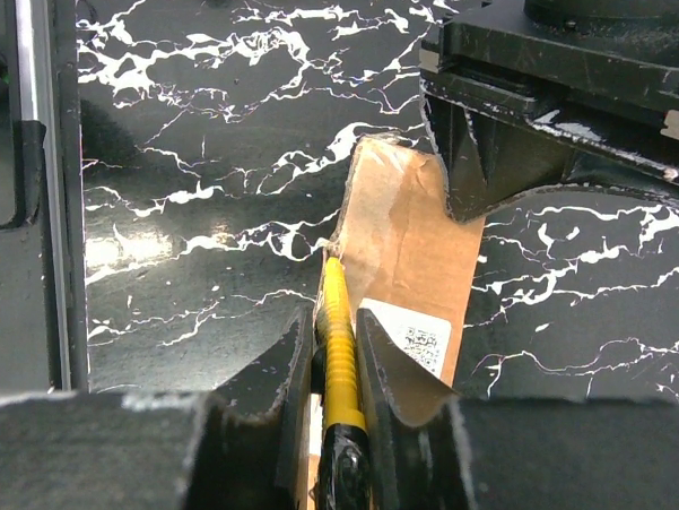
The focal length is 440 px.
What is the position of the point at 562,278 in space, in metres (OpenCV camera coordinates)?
(0.151, 0.016, 0.298)

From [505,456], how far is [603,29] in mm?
129

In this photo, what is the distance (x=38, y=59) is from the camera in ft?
0.991

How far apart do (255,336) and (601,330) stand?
0.229 metres

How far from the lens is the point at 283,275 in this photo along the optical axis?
28.8cm

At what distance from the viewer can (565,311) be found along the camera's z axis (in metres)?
0.294

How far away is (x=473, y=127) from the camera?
17.1 cm

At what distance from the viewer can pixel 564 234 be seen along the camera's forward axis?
30.3cm

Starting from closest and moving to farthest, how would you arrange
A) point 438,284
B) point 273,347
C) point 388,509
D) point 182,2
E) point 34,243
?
point 388,509 → point 273,347 → point 438,284 → point 34,243 → point 182,2

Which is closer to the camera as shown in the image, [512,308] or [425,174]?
[425,174]

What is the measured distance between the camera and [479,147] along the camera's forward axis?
0.578 feet

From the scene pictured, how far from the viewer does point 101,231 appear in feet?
0.938

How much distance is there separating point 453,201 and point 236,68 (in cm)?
19.2

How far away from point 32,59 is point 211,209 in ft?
0.538

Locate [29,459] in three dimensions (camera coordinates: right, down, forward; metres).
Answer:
(-0.022, 0.015, 0.031)

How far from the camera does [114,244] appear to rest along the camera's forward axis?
0.934 feet

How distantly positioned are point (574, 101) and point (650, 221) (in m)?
0.229

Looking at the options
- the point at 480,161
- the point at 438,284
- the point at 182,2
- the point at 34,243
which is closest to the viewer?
the point at 480,161

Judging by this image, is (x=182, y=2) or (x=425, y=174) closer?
(x=425, y=174)

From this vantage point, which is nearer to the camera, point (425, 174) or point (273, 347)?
point (273, 347)

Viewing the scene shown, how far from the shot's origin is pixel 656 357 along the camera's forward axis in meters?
0.292

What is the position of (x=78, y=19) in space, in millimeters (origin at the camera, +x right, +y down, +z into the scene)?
(-183, -165, 309)

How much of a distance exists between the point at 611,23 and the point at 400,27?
0.232m
